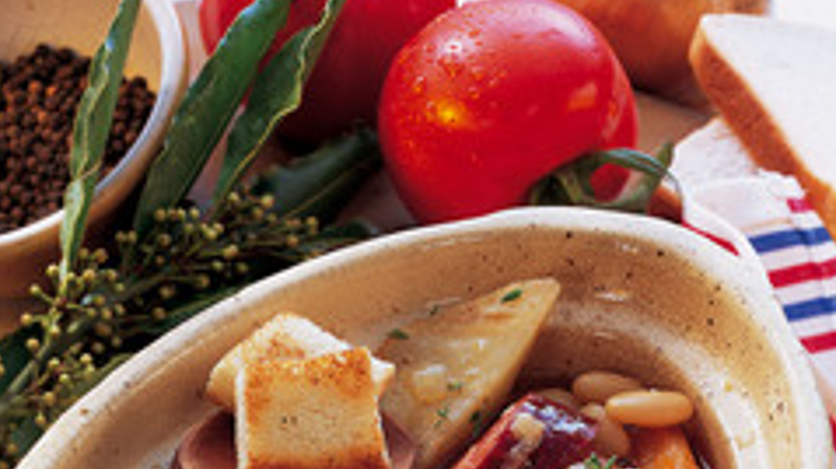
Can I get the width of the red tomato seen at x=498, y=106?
6.6 cm

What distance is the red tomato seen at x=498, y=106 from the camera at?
72.9 cm

